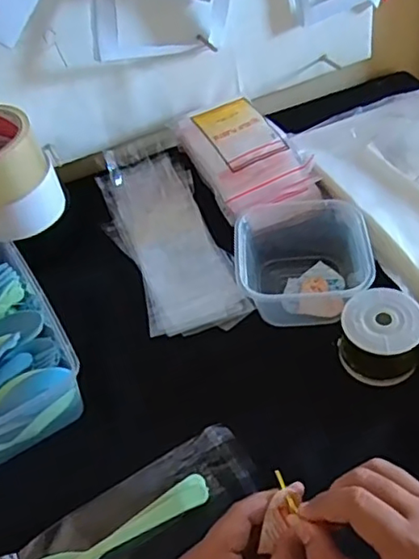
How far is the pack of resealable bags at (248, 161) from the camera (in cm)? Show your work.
Endpoints: (233, 98), (268, 204)
True span ≈ 12.0 cm
Span in pixels = √((268 - 233)² + (204 - 98)²) = 112 px
Focal length ≈ 600 px
Distance from the camera = focal length × true span / span in pixels = 600 × 12.0 / 112 = 64.3 cm
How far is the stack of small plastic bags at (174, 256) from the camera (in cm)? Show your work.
Endpoints: (150, 158), (225, 330)
True span ≈ 19.0 cm
Span in pixels = √((225 - 150)² + (330 - 158)²) = 188 px
Distance from the camera = focal length × true span / span in pixels = 600 × 19.0 / 188 = 60.6 cm
